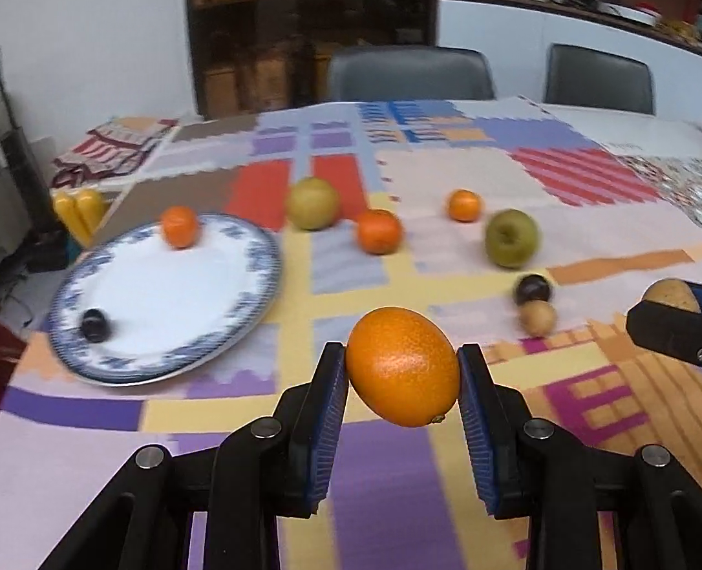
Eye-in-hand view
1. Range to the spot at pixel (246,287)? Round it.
0.30 meters.
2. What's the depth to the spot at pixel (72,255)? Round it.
1.25 meters.
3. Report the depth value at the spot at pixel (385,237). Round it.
0.33 meters.
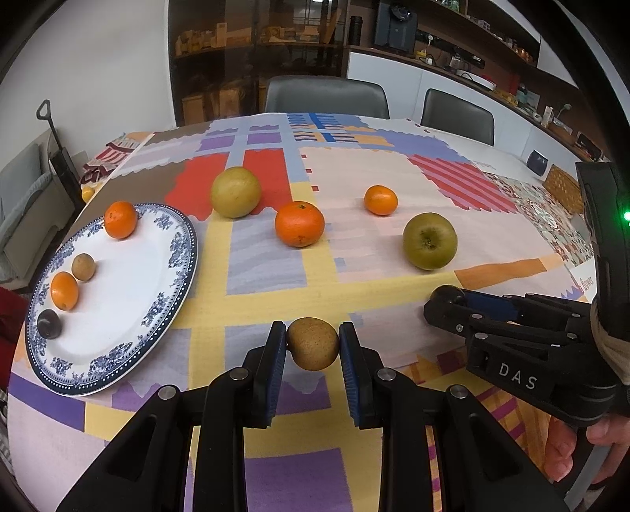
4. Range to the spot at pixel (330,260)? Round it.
0.20 meters.
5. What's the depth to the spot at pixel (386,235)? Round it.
0.23 meters.
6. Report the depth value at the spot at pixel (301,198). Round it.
0.26 meters.
